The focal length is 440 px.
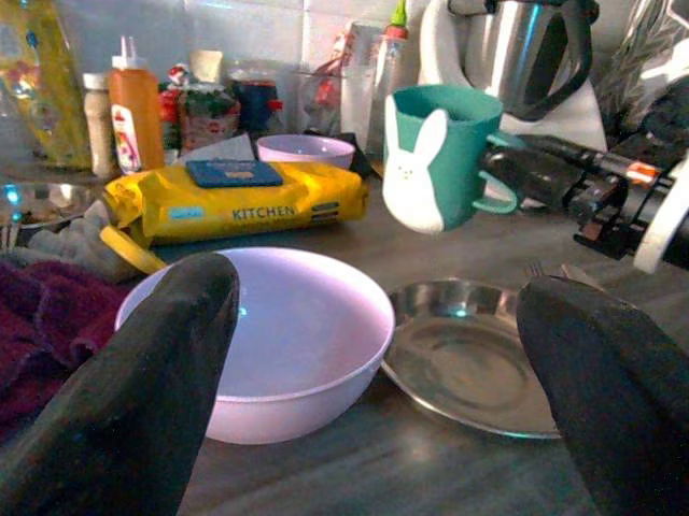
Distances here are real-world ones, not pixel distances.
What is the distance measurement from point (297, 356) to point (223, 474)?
78 mm

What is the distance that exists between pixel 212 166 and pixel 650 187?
14.91 inches

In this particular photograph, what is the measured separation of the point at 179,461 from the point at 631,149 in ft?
0.894

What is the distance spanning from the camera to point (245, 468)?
8.28 inches

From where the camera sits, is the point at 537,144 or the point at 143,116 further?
the point at 143,116

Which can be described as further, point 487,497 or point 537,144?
point 537,144

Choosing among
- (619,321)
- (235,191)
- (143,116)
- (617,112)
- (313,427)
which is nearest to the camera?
(619,321)

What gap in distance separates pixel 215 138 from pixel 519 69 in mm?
432

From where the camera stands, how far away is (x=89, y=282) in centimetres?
30.2

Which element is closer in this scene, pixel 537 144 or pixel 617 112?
pixel 537 144

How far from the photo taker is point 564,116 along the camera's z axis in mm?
672

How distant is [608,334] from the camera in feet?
0.234

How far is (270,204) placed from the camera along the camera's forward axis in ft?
1.386

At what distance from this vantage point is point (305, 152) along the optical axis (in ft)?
2.120

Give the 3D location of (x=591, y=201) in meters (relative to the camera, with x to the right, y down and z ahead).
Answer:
(0.127, -0.029, 0.227)

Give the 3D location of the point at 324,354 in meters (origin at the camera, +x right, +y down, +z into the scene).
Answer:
(-0.015, 0.059, 0.261)

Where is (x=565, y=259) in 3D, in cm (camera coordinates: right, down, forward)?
(24.1, 0.4, 48.2)

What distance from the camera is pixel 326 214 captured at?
0.457m

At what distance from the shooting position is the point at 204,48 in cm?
66.6

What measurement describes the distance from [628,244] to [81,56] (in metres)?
0.684

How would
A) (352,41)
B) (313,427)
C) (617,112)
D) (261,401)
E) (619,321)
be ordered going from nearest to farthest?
(619,321), (261,401), (313,427), (352,41), (617,112)

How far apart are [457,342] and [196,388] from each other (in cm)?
25.3

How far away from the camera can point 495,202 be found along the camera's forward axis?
287mm
